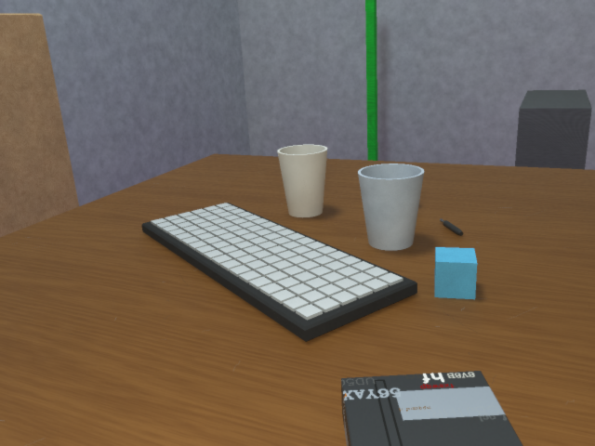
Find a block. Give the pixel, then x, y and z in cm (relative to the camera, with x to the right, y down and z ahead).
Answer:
(455,272), at (14.1, 4.5, 49.2)

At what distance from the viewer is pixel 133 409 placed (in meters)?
0.374

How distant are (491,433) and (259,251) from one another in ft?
1.123

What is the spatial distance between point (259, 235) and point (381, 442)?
0.373 metres

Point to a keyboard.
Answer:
[280,268]

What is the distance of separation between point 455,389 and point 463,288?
178mm

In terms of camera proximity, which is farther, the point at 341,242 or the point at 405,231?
the point at 341,242

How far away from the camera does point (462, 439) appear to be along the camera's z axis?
0.954 feet

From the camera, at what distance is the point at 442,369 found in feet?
1.305

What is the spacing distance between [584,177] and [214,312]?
2.139ft

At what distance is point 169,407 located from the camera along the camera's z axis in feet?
1.226

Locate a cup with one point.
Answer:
(303, 178)

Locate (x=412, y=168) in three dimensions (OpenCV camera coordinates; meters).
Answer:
(0.132, -0.062, 0.630)

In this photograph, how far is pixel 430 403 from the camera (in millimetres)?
319

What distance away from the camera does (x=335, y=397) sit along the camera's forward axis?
1.228 ft

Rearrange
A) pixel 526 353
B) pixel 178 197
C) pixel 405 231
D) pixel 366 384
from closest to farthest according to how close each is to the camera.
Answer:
pixel 366 384 → pixel 526 353 → pixel 405 231 → pixel 178 197

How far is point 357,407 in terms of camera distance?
32.0 centimetres

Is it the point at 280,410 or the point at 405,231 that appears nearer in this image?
the point at 280,410

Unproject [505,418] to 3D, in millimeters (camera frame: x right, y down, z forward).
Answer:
(115, 109, 304)

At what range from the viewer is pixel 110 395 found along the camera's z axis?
39.0 cm
